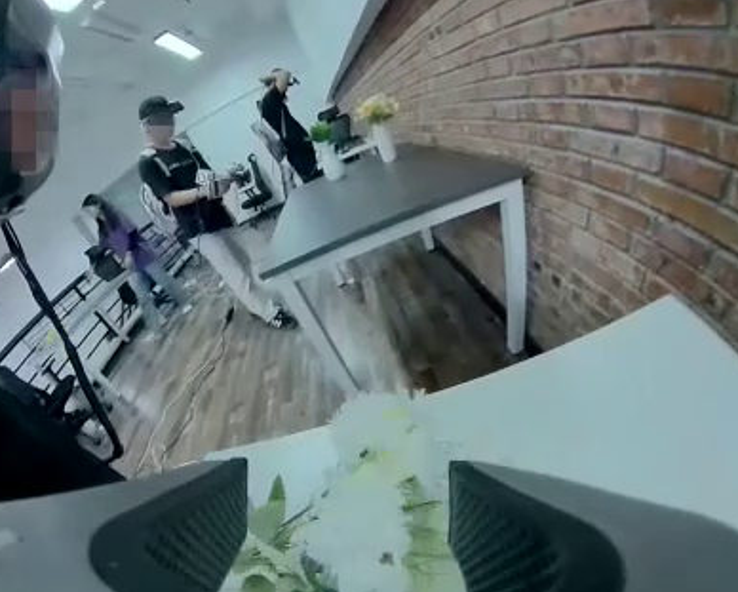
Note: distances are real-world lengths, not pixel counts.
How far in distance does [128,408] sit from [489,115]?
9.947 ft

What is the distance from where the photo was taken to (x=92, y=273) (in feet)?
8.753

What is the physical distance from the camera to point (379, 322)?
1658 millimetres

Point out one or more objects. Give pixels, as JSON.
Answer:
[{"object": "white table", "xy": [640, 394]}]

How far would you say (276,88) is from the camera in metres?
2.125

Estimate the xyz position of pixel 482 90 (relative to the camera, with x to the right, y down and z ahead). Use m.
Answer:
(0.354, -0.633, 0.777)

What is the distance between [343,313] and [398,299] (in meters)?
0.367

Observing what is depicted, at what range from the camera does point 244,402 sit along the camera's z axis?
1518 millimetres

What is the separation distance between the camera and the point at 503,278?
3.854 ft

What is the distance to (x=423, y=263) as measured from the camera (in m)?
1.996

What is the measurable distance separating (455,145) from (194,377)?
221.1 centimetres

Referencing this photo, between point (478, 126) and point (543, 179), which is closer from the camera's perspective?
point (543, 179)

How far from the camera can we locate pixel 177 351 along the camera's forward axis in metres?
2.308

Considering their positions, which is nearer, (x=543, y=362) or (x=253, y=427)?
(x=543, y=362)

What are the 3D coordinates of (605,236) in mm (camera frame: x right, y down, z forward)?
(531, -141, 556)

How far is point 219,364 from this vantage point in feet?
6.245

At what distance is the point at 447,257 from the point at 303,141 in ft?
5.618

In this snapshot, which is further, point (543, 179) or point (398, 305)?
point (398, 305)
